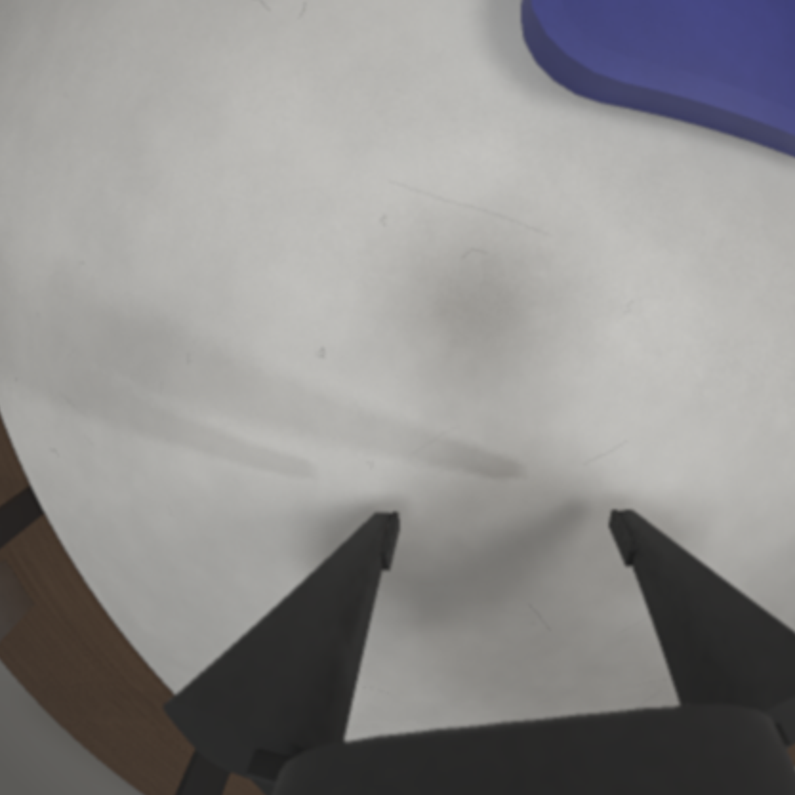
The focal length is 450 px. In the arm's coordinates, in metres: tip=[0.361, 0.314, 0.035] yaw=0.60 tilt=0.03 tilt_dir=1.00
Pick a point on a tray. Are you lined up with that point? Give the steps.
Tray: pixel (706, 18)
Where the gripper would land: (502, 496)
Gap right in the picture ≈ 0.064 m
Gap up in the picture ≈ 0.156 m
Picture right, in the arm's axes = (cos(yaw), sin(yaw)) = (cos(0.60), sin(0.60)) = (0.825, 0.565)
Picture up, in the arm's axes = (-sin(yaw), cos(yaw)) = (-0.565, 0.825)
Move = gap right · picture right + gap up · picture up = 0.064 · (0.825, 0.565) + 0.156 · (-0.565, 0.825) = (-0.035, 0.165) m
Goal = tip + move = (0.361, 0.314) + (-0.035, 0.165) = (0.326, 0.479) m
Length of the move = √((-0.035)² + 0.165²) = 0.169 m
Lined up (within 0.02 m)? 0.169 ≥ 0.02, so no
